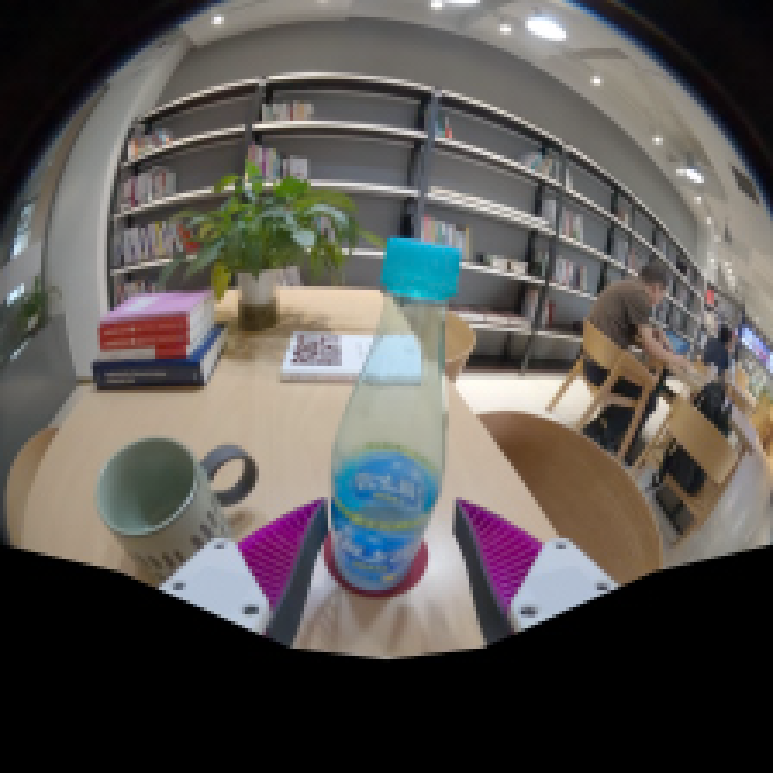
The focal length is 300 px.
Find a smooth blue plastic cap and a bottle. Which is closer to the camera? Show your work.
Smooth blue plastic cap: pixel (412, 270), depth ≈ 10.2 cm
Bottle: pixel (391, 439), depth ≈ 12.7 cm
Depths: 10.2 < 12.7
Answer: smooth blue plastic cap
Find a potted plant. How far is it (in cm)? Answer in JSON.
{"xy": [260, 229], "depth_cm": 43.2}
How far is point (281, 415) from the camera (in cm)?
37.5
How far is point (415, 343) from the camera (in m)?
0.115
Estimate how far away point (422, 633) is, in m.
0.163
